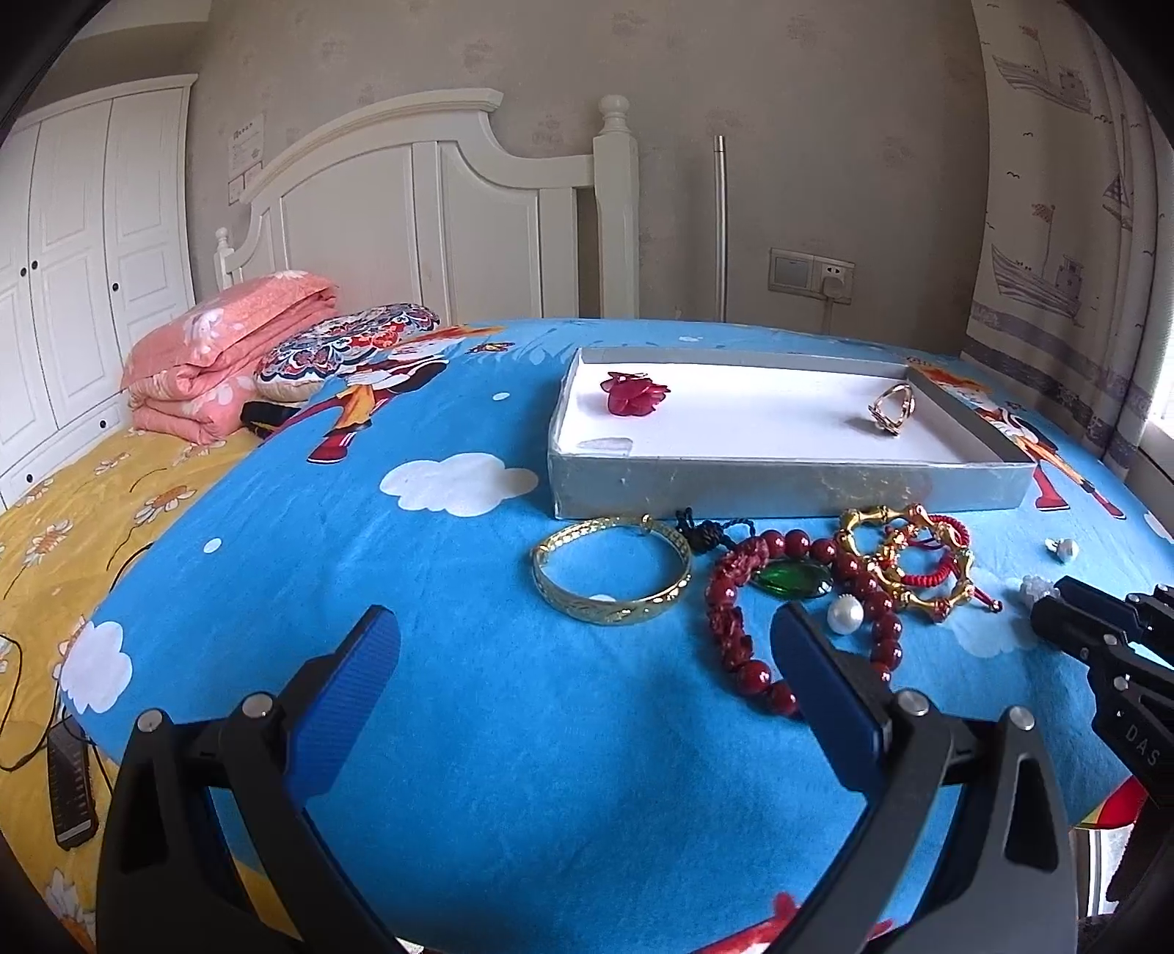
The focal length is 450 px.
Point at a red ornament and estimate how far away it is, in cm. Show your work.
Location: (633, 395)
Endpoints: (607, 392), (663, 398)
Size in pixels = √((663 − 607)² + (398 − 392)²) = 56 px
True size ≈ 3.7 cm
Depth = focal length × true size / size in pixels = 450 × 3.7 / 56 = 29.7 cm
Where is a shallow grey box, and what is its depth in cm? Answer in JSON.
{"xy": [609, 481], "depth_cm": 19.9}
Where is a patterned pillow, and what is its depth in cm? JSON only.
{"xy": [295, 369], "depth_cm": 61.4}
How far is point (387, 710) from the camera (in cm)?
12.2
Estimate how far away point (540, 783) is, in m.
0.104
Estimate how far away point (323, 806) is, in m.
0.090
